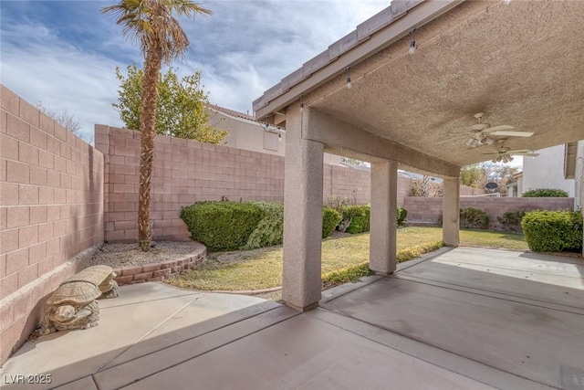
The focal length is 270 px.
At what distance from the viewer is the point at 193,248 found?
24.6 feet

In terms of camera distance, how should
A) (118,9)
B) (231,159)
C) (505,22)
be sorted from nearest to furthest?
(505,22), (118,9), (231,159)

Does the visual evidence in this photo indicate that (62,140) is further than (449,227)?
No

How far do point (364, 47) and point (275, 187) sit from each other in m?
8.41

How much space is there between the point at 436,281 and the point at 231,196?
6.93 m

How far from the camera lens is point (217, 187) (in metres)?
9.49

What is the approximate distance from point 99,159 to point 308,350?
6681mm

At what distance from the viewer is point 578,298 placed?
507 centimetres

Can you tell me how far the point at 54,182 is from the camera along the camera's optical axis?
4270 mm

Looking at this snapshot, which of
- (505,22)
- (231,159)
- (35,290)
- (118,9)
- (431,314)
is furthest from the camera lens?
(231,159)

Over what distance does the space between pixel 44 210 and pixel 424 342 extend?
5573mm

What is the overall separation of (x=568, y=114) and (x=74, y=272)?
386 inches

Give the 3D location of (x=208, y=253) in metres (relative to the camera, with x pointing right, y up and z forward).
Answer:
(-2.55, -1.79, 8.31)

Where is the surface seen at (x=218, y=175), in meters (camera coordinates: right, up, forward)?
(-2.57, 0.67, 9.52)

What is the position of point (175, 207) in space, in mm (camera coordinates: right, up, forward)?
(-3580, -393, 8359)

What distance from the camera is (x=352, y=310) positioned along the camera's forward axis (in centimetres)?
448

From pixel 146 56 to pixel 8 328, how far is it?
6.11m

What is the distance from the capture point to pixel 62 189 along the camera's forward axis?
4594 mm

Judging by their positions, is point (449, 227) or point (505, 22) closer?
point (505, 22)

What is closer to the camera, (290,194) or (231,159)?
(290,194)

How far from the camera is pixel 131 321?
13.0 ft

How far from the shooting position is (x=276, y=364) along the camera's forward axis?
298cm

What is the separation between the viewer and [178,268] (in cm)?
622
